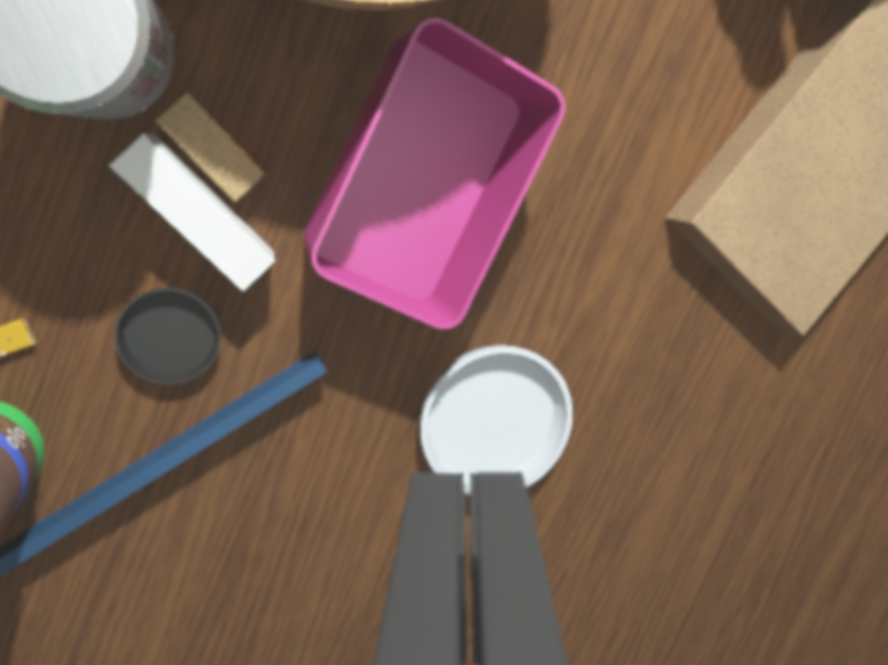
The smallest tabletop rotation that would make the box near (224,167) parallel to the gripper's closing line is 50°.
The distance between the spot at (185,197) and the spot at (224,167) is 3 cm.
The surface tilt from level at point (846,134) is 0°.
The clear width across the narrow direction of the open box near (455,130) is 8 cm.
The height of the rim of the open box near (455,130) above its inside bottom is 7 cm.
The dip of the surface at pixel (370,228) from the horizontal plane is 0°.
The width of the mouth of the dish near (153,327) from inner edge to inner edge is 5 cm.
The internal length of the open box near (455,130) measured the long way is 14 cm.
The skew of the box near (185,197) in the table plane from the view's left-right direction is 48°.
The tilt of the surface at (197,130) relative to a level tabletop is 0°.
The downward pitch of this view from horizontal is 70°.
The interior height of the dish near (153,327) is 1 cm.
